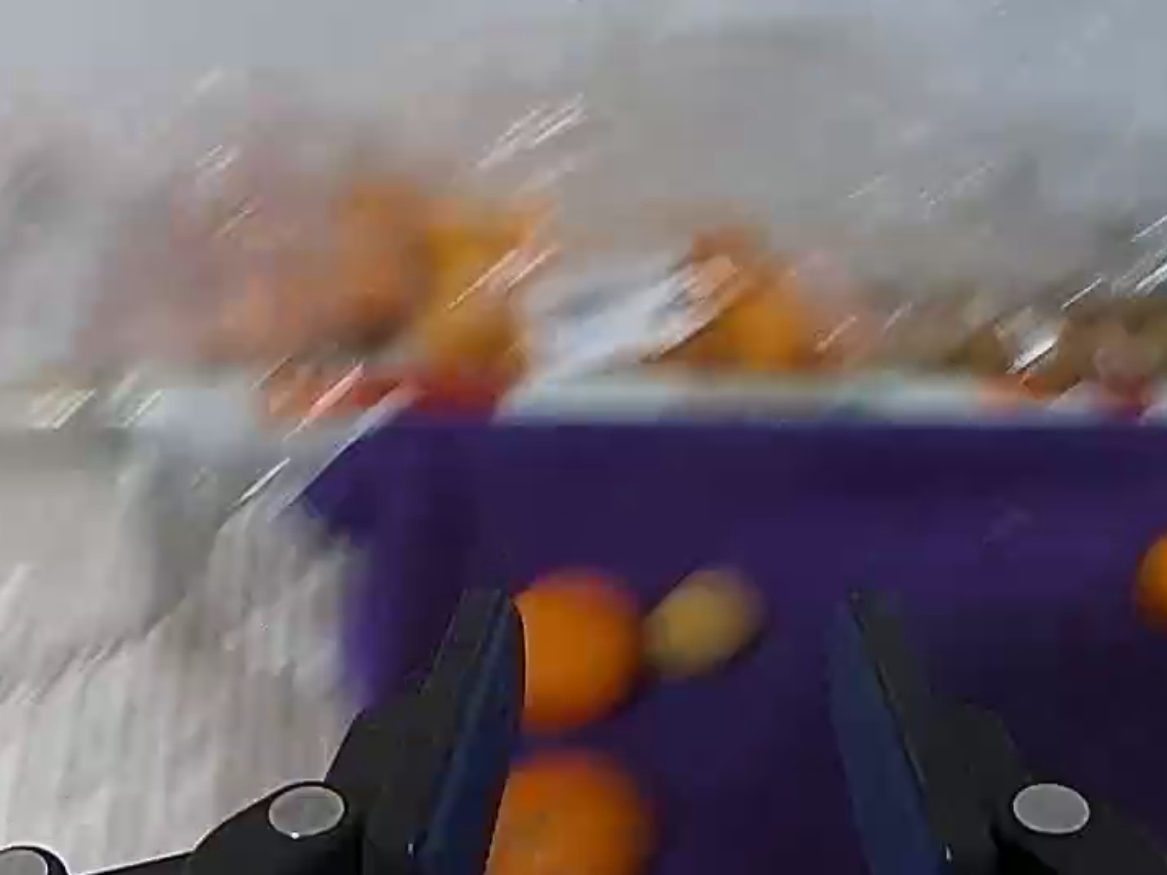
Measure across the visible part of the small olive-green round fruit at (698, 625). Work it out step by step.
Actual size: about 3.6 cm
Endpoints: (649, 665), (750, 585)
Size in pixels = sqrt((750 - 649)^2 + (665 - 585)^2) = 129 px
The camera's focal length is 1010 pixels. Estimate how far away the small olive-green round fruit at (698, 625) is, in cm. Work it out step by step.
Depth = focal length * actual size / size in pixels = 1010 * 3.6 / 129 = 28.2 cm
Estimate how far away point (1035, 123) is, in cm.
37.5
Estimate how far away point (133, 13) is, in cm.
34.5
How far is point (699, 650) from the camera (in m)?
0.264
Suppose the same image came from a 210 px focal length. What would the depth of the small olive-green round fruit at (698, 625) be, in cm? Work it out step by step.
Depth = focal length * actual size / size in pixels = 210 * 3.6 / 129 = 5.9 cm
